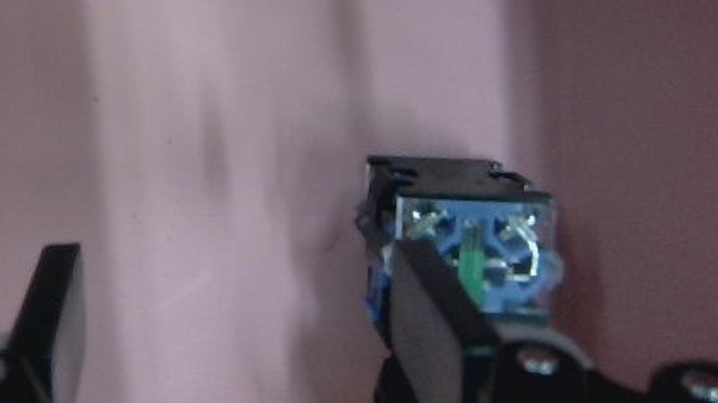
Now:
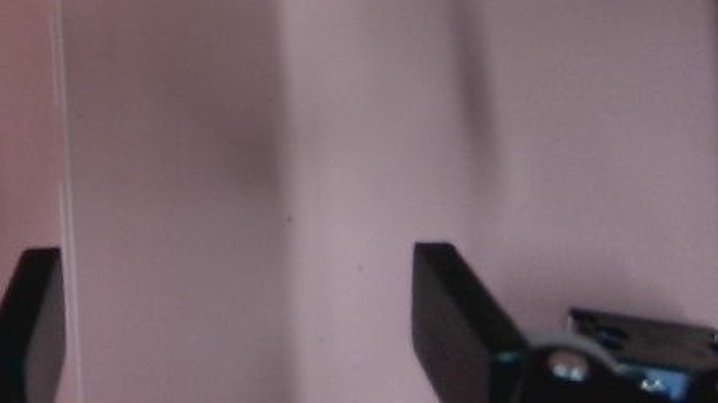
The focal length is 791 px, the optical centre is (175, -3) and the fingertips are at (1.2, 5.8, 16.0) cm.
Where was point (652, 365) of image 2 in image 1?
[440, 197]
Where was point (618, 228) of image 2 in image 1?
[410, 76]
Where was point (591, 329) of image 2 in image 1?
[386, 171]
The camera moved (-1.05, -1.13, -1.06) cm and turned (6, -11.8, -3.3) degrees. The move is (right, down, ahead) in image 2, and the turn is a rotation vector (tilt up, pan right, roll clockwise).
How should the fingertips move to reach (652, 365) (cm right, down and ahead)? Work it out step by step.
Same point in image 1: (440, 197)
Lens distortion: small, but the shift is too small to rely on once the turn is undone
Depth ~ 15.5 cm
Right of the camera = (x - centre x) * depth / focal length = (652 - 175) * 15.5 / 791 = 9.3 cm
Down from the camera = (y - centre y) * depth / focal length = (365 - (-3)) * 15.5 / 791 = 7.2 cm
From the fingertips = (right, down, depth) - fingertips = (9.3, 7.2, 15.5) - (1.2, 5.8, 16.0) = (8.1, 1.4, -0.5) cm
Between the fingers? no
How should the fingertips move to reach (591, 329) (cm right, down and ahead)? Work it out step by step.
Same point in image 1: (386, 171)
Lens distortion: small
Corrected for the turn = (386, 171) rotated by (-6, 11.8, 3.3) degrees = (569, 297)
Shift in y = 297 - 329 = -32 px
Pixels from centre = 297 - (-3) = 300 px
Depth = (focal length * move down - pixels from centre * move ahead) / shift = (791 * (-1.13) - 300 * (-1.06)) / (-32) = (-893.83 - (-318)) / (-32) = -575.83 / (-32) = 18.0 cm
Right of the camera = (x - centre x) * depth / focal length = (591 - 175) * 18.0 / 791 = 9.5 cm
Down from the camera = (y - centre y) * depth / focal length = (329 - (-3)) * 18.0 / 791 = 7.6 cm
From the fingertips = (right, down, depth) - fingertips = (9.5, 7.6, 18.0) - (1.2, 5.8, 16.0) = (8.3, 1.8, 2.0) cm
Between the fingers? no
